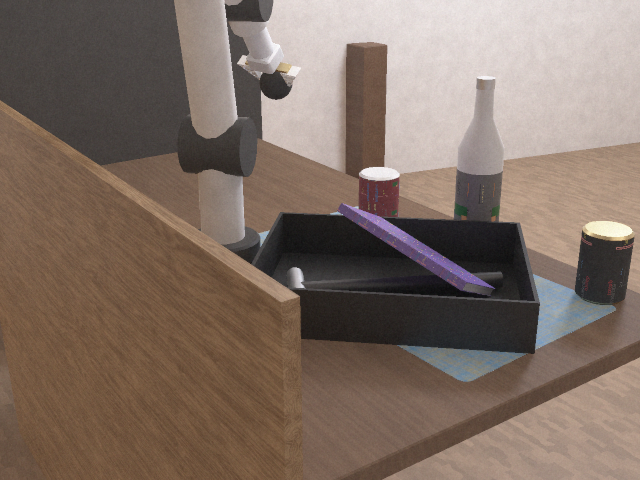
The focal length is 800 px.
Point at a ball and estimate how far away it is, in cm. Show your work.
Pixel: (274, 86)
Edge pixels: (263, 73), (283, 97)
Span in the image = √((283 - 263)² + (97 - 73)²) = 31 px
Real span ≈ 6.1 cm
Distance = focal length × real span / span in the image = 800 × 6.1 / 31 = 157.4 cm
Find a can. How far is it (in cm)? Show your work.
Pixel: (604, 262)
Edge pixels: (598, 304), (610, 221)
Span in the image = √((610 - 598)² + (304 - 221)²) = 84 px
Real span ≈ 12.6 cm
Distance = focal length × real span / span in the image = 800 × 12.6 / 84 = 120.0 cm
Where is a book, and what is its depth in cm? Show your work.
Pixel: (417, 251)
Edge pixels: (341, 204), (487, 295)
Span in the image = √((487 - 341)² + (295 - 204)²) = 172 px
Real span ≈ 25.7 cm
Distance = focal length × real span / span in the image = 800 × 25.7 / 172 = 119.5 cm
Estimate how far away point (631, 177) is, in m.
3.950
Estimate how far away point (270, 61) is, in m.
1.529
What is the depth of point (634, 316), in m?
1.167
